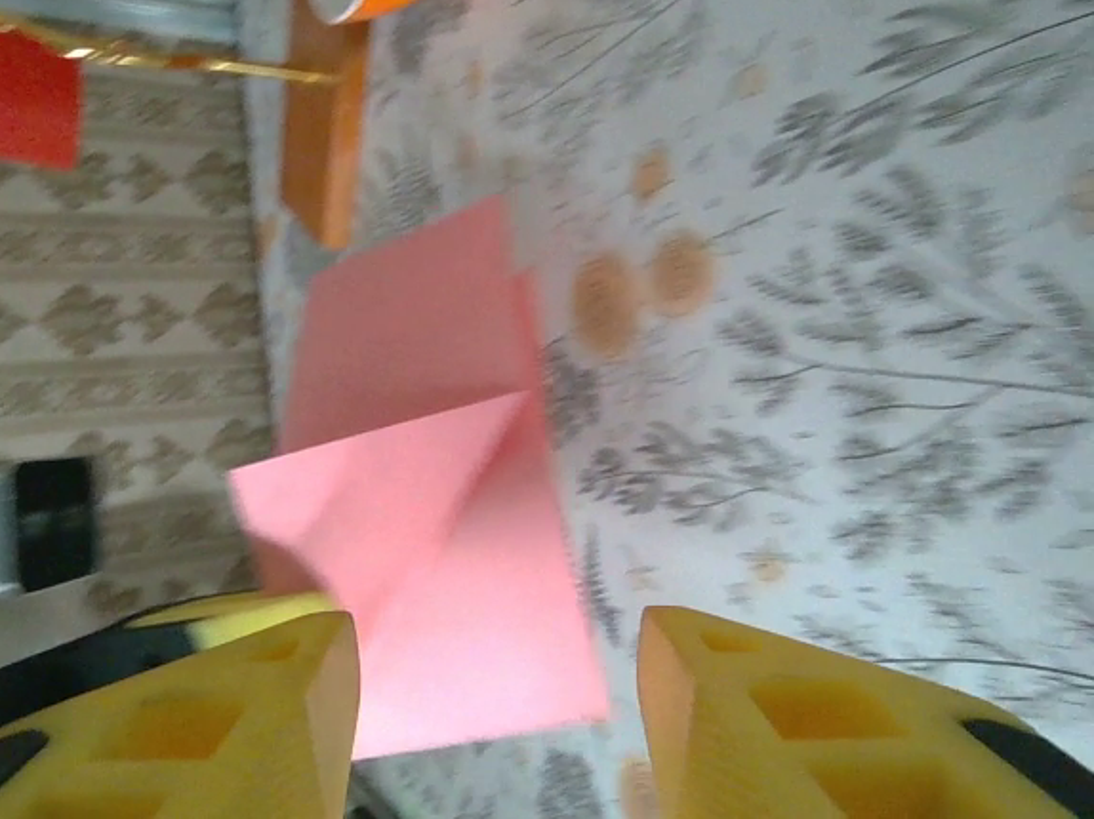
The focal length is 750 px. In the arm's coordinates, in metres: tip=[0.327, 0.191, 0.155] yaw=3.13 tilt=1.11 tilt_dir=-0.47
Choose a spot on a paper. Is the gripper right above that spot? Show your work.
Paper: pixel (405, 499)
Where the gripper would land: (1055, 504)
Error right in the image ≈ -0.126 m
Error up in the image ≈ -0.009 m
Image right, in the arm's axes = (cos(yaw), sin(yaw)) = (cos(3.13), sin(3.13)) = (-1.000, 0.012)
Image up, in the arm's axes = (-sin(yaw), cos(yaw)) = (-0.012, -1.000)
Move = error right × image right + error up × image up = -0.126 × (-1.000, 0.012) + (-0.009) × (-0.012, -1.000) = (0.126, 0.007) m
Target = tip + move = (0.327, 0.191) + (0.126, 0.007) = (0.453, 0.198) m
Distance to move = √(0.126² + 0.007²) = 0.126 m
Lined up (within 0.02 m)? 0.126 ≥ 0.02, so no
